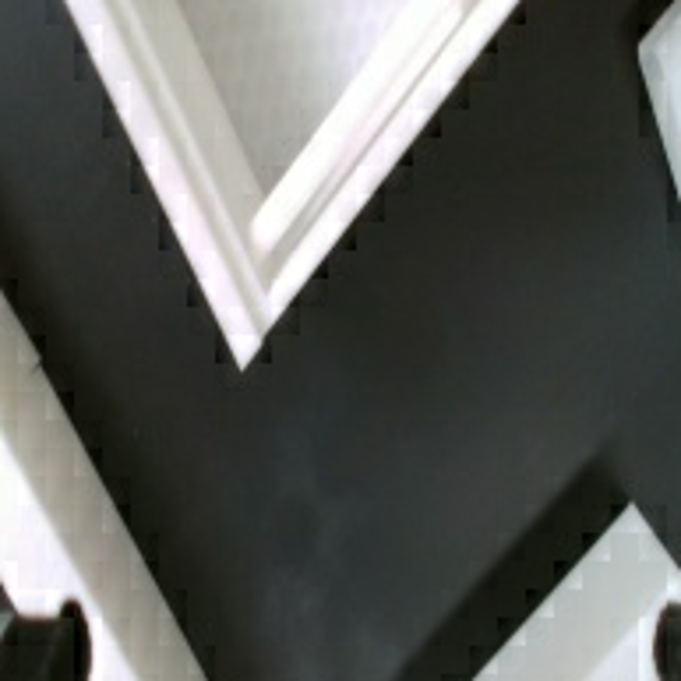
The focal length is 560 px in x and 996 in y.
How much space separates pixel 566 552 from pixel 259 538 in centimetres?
11.4

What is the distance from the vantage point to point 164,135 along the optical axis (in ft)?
0.40

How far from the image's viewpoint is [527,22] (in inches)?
7.08

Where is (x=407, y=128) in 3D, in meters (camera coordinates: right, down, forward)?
(0.015, -0.027, 0.126)

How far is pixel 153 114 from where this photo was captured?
0.12 m

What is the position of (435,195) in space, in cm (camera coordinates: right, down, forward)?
(3.2, -2.7, 18.7)

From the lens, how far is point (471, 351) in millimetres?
195

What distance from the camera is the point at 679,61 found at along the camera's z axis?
172 millimetres

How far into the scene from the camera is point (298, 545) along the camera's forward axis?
0.666 ft

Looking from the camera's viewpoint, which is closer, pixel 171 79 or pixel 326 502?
pixel 171 79

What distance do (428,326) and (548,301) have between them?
1.64 inches

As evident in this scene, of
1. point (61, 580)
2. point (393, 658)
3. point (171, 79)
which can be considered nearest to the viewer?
point (171, 79)

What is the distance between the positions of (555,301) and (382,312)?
0.197ft

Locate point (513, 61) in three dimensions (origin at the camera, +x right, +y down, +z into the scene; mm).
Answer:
(56, -50, 181)

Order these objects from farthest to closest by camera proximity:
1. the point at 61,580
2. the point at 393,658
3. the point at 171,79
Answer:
the point at 393,658
the point at 61,580
the point at 171,79

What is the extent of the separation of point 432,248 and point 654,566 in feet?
0.31

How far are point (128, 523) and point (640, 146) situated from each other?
190 millimetres

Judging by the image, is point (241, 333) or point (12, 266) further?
point (12, 266)

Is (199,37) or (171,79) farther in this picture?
(199,37)

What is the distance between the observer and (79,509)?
7.10 inches

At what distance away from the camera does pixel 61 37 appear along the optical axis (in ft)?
0.57

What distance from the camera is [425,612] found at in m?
0.21

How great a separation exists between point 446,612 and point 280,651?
63 mm
